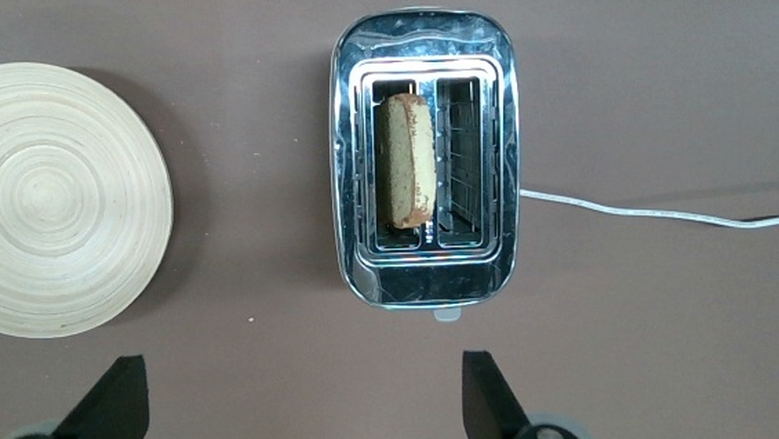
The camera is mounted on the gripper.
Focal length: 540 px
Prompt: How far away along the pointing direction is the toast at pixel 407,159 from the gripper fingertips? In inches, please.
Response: 9.9

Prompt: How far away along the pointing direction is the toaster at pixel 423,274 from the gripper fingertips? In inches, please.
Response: 10.7

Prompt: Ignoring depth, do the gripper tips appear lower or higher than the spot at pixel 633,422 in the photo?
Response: higher

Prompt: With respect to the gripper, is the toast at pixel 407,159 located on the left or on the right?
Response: right

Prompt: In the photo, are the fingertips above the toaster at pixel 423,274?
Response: no

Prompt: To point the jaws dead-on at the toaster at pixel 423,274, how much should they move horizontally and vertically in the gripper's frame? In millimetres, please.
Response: right 82; down 60

